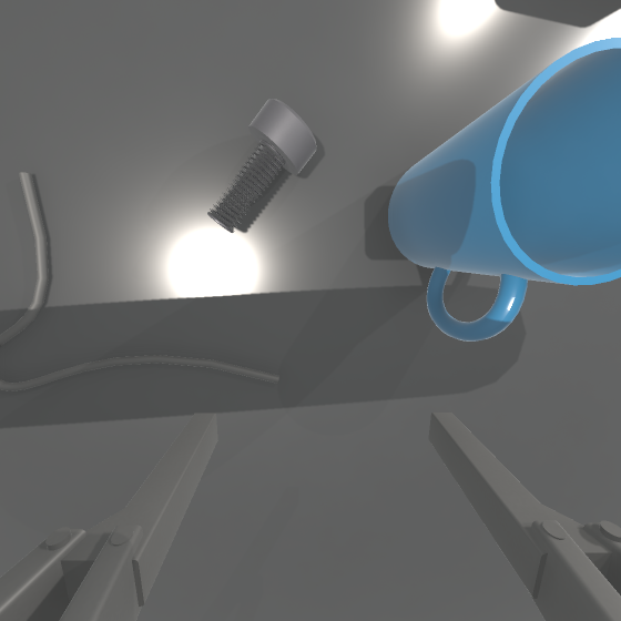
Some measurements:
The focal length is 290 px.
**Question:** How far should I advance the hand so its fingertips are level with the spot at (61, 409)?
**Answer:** about 8.9 centimetres

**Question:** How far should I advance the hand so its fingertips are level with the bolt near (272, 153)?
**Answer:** about 6.9 centimetres

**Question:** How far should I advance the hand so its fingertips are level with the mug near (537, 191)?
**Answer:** about 5.9 centimetres

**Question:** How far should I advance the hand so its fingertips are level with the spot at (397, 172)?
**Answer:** about 9.8 centimetres

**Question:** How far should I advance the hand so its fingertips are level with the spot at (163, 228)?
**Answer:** about 9.3 centimetres

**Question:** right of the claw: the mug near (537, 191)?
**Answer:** yes

